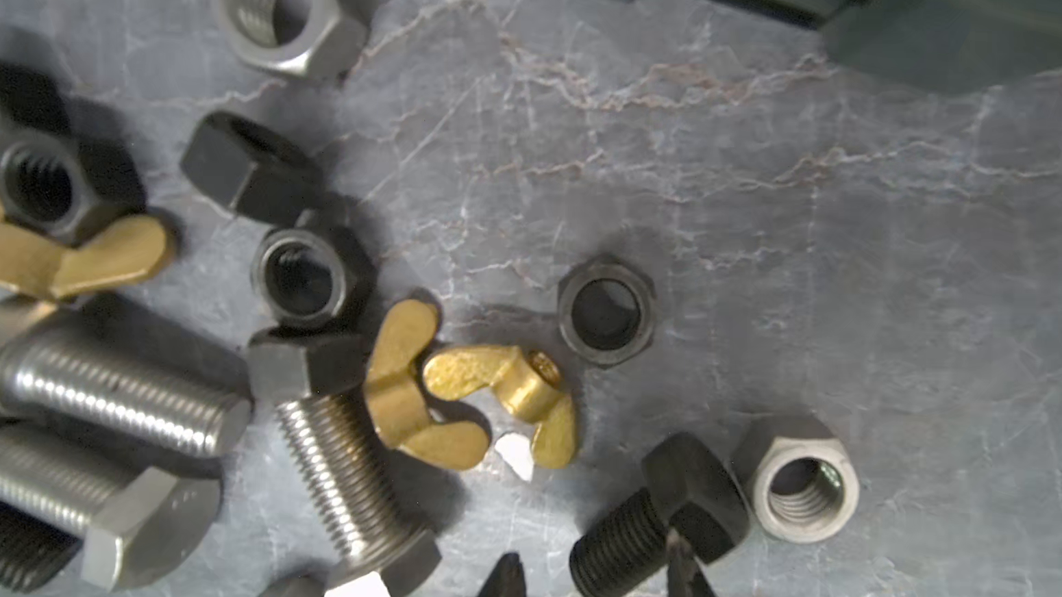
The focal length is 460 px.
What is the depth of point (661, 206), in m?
0.10
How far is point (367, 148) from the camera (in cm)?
10.4
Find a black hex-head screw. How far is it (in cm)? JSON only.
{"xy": [609, 564], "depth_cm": 10.6}
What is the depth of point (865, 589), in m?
0.12
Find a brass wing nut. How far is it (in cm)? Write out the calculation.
Location: (523, 378)
Edges: (449, 348), (575, 432)
Apparent size = √((575 − 449)² + (432 − 348)²) = 151 px
Physical size ≈ 3.4 cm
Depth = focal length × physical size ÷ apparent size = 460 × 3.4 ÷ 151 = 10.4 cm
